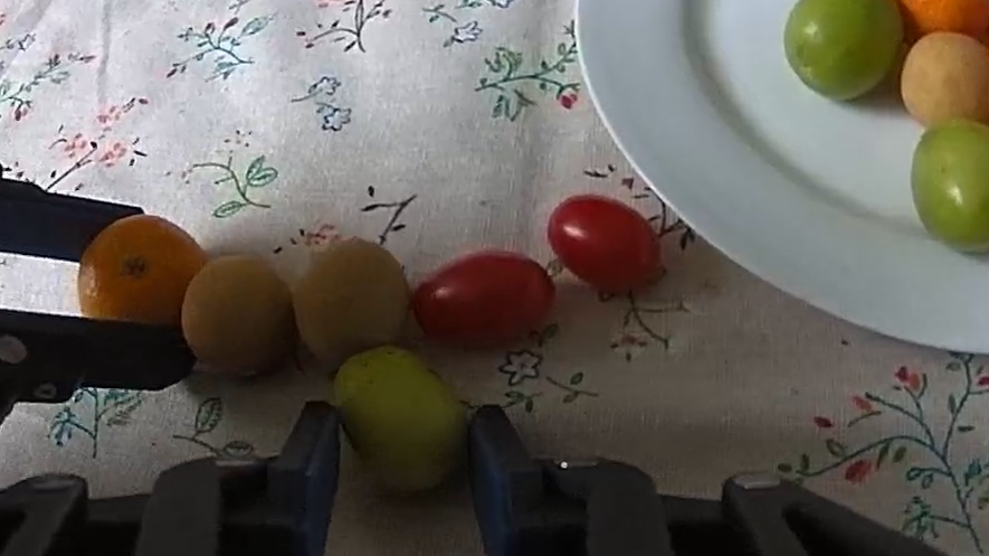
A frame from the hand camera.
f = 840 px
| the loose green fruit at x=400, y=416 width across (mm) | 20 |
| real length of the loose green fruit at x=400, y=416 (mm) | 28 |
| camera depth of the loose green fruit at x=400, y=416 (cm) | 14.1 |
